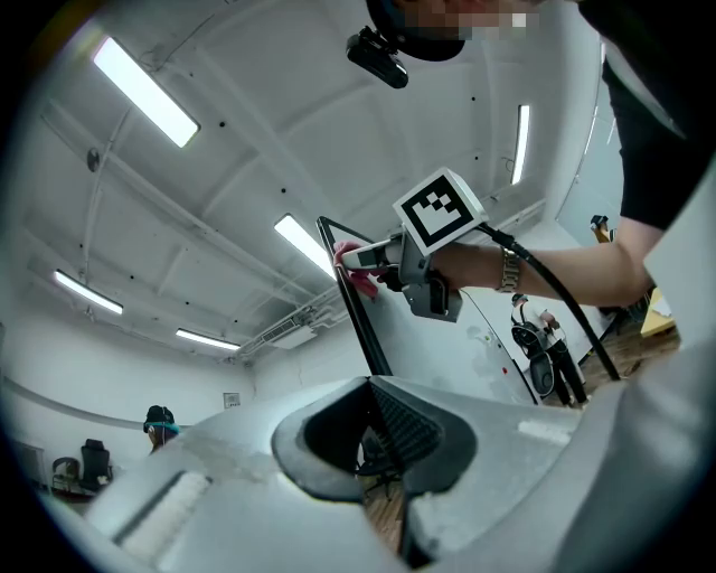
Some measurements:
Looking at this photo, what's the depth of the spot at (241,301) (cm)? Just the number.
=> 260.6
The spot at (351,283) and the spot at (499,271): which is further from the camera?
=> spot at (351,283)
Please identify which of the spot at (308,238) and the spot at (376,251) is nearest the camera.
=> spot at (376,251)
Give me the range from the camera to the spot at (357,285). I need it in cm. Just the number.
=> 24.8
